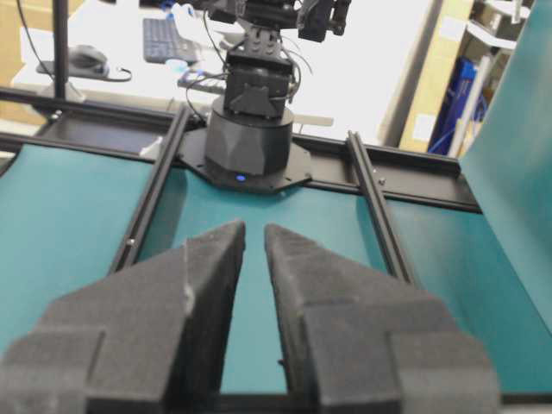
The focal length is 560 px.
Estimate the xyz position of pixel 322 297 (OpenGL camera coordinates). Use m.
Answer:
(0.008, -0.013, -0.088)

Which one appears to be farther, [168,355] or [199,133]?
[199,133]

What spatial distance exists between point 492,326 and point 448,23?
1777 mm

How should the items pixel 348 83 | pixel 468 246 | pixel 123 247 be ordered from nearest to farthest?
pixel 123 247
pixel 468 246
pixel 348 83

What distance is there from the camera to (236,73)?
28.32 inches

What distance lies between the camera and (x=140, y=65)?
1259 mm

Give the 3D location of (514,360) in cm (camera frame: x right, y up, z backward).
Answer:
(25.5, -15.4, -59.1)

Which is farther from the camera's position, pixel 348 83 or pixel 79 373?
pixel 348 83

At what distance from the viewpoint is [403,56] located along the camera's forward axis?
2.226 m

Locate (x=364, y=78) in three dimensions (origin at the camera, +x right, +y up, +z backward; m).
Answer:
(0.368, 0.546, -2.249)

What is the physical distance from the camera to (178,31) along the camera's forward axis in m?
1.511

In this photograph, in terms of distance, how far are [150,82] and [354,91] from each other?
1.271 meters

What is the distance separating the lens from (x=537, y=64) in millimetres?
739

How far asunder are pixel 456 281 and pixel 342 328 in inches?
26.22

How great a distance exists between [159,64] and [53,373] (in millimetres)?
1294

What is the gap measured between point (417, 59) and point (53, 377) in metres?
2.336

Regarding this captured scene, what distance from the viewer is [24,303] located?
1.785ft

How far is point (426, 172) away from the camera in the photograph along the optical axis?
986mm

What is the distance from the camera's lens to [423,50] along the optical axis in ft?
7.274

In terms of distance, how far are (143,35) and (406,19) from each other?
1.155 metres

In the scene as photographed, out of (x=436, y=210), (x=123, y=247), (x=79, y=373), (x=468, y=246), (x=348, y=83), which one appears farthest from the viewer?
(x=348, y=83)

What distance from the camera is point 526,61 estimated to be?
30.57 inches

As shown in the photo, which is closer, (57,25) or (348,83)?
(57,25)
